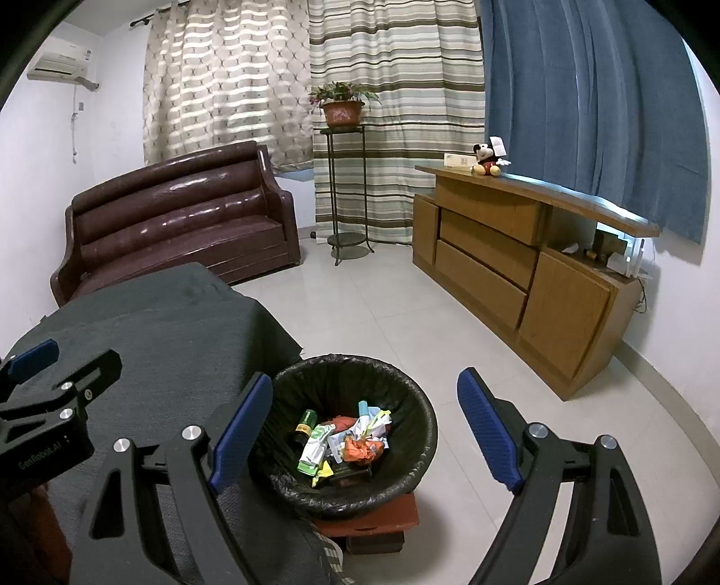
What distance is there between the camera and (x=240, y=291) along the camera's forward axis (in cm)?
161.4

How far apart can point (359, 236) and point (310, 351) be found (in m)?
1.106

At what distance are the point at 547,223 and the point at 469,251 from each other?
1.552 ft

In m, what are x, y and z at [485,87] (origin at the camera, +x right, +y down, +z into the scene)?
(0.744, -1.326, 1.190)

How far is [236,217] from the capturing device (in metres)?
1.846

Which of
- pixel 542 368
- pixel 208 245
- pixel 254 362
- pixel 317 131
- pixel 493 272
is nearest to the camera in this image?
pixel 254 362

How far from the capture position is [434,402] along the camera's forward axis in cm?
87.9

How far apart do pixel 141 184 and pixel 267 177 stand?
105.0cm

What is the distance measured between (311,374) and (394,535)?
1.189 ft

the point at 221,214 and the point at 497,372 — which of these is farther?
the point at 221,214

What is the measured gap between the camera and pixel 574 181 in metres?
0.941

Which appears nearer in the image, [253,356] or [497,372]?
[253,356]

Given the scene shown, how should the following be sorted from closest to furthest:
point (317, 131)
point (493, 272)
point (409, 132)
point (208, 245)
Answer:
1. point (493, 272)
2. point (208, 245)
3. point (409, 132)
4. point (317, 131)

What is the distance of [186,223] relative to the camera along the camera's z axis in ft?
5.451

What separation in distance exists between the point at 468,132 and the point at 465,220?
88.8cm

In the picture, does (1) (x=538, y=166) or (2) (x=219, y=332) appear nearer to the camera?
(2) (x=219, y=332)

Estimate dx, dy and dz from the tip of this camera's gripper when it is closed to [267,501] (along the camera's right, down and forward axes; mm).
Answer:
(-93, 150, 69)

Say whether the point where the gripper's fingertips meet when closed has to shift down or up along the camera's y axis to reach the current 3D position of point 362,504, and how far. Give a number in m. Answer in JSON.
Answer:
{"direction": "down", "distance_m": 0.158}

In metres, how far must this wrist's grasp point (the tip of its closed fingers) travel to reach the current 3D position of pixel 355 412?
0.334

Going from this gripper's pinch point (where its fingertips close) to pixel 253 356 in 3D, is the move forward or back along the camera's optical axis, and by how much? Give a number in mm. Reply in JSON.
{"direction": "forward", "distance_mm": 163}

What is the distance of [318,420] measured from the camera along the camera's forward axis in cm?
40.9

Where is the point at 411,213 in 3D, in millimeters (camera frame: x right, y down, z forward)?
(348, -677, 1992)

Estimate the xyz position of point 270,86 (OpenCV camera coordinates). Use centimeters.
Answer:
(-77.2, -176.5, 163.5)

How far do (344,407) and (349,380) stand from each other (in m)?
0.054

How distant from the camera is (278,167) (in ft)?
6.678

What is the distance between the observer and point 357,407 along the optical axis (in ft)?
1.403

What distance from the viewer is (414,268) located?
5.830 feet
